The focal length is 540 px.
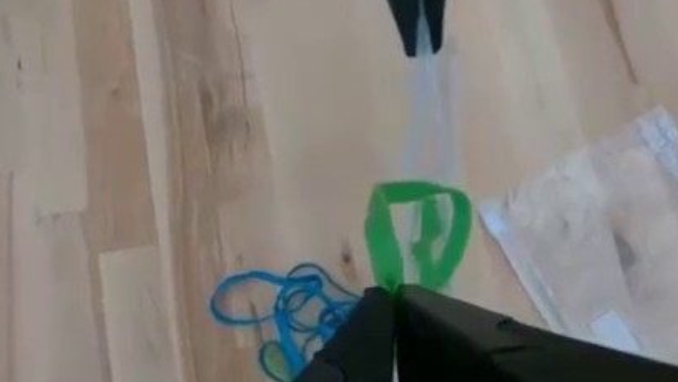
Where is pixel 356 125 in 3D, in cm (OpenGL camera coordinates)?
(1.2, 4.7, -38.9)

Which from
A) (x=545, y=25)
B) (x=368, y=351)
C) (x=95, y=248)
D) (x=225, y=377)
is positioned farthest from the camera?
(x=545, y=25)

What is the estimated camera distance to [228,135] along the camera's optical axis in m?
0.391

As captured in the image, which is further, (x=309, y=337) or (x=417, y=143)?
(x=417, y=143)

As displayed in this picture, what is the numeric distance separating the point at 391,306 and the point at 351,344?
0.061ft

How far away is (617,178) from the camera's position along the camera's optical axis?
0.374m

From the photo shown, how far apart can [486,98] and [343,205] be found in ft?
0.422

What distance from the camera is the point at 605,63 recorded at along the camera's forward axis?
0.393m

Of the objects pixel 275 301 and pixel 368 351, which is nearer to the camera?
pixel 368 351

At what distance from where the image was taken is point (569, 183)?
37.4 centimetres

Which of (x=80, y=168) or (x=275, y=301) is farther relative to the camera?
(x=80, y=168)

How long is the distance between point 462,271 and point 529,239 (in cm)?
5.1

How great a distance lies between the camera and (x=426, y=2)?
0.162m

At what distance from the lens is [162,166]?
387 mm

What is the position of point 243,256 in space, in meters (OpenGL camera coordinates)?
(-0.066, -0.046, -0.371)

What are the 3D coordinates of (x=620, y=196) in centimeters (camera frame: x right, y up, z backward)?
(19.5, -0.4, -37.1)

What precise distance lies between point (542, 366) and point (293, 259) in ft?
1.039

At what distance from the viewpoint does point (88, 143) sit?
0.394 metres

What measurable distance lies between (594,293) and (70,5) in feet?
1.436

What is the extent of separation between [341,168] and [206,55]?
13.4cm

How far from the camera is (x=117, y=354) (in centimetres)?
35.9

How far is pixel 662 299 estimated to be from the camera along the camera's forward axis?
35.5cm

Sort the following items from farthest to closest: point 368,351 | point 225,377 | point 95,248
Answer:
point 95,248 → point 225,377 → point 368,351
